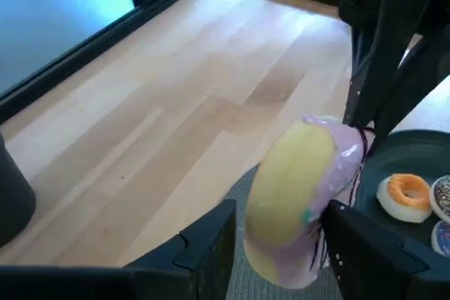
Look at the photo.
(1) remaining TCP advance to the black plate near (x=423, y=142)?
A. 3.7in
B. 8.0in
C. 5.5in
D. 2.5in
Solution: B
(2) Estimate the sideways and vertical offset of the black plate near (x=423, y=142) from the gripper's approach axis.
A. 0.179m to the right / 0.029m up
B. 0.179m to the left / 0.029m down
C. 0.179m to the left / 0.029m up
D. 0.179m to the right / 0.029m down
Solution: D
